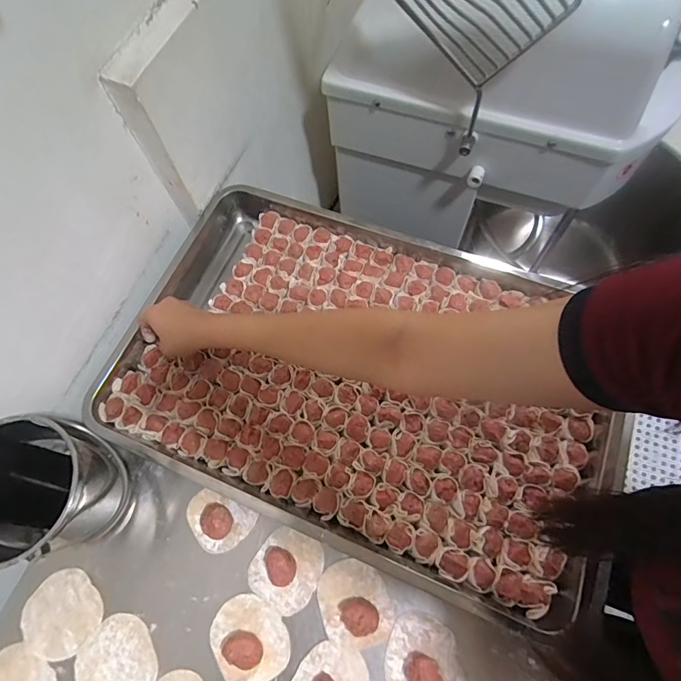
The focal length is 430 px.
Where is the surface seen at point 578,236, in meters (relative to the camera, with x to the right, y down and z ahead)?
(0.610, -0.268, 1.095)

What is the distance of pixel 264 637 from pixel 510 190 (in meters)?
0.719

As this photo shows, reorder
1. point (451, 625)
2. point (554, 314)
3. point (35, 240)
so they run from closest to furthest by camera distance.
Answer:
point (554, 314), point (35, 240), point (451, 625)

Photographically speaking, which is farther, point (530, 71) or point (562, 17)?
point (530, 71)

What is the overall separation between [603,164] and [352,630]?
2.229ft

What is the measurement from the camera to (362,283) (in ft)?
1.888

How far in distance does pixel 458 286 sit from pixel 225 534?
416 mm

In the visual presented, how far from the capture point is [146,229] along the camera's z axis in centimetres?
56.5

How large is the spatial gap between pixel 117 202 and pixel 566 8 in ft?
1.750

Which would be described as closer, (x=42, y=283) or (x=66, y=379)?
(x=42, y=283)

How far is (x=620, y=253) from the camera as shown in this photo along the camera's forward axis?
3.638 feet

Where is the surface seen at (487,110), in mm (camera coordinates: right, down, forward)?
(202, -317, 588)

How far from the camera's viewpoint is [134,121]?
472 millimetres

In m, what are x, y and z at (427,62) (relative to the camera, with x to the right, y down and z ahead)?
(0.114, -0.368, 0.564)

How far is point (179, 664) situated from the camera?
44.7 cm

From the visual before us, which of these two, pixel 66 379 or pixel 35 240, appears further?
pixel 66 379

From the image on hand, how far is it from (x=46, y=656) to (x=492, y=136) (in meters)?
0.848

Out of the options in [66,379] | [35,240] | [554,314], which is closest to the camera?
[554,314]

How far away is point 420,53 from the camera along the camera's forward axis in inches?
21.90

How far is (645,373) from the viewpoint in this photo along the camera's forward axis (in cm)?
22.0

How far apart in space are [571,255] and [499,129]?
658 millimetres

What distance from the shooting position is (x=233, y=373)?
537 millimetres

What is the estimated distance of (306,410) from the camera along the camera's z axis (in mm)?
514
